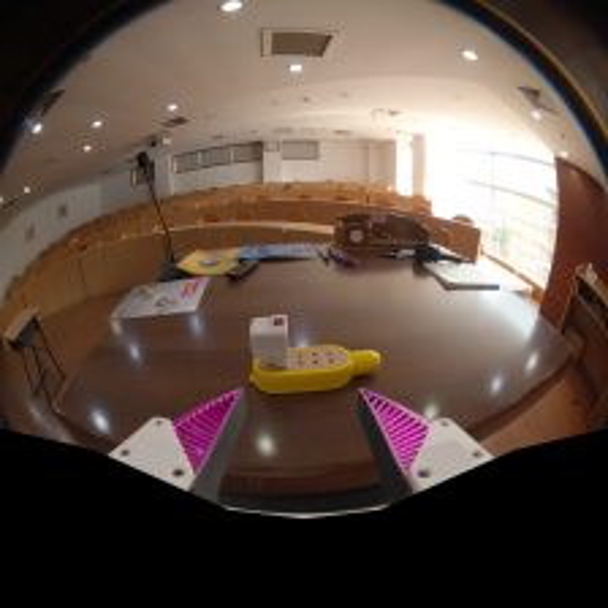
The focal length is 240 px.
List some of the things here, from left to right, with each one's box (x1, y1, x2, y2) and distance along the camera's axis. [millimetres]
white notebook: [111, 277, 209, 320]; 574 mm
black microphone: [136, 152, 190, 282]; 684 mm
yellow paper folder: [176, 247, 239, 277]; 758 mm
black remote control: [225, 258, 258, 280]; 714 mm
blue paper booklet: [236, 244, 315, 261]; 882 mm
black microphone: [415, 244, 470, 263]; 772 mm
white notebook: [423, 261, 499, 290]; 654 mm

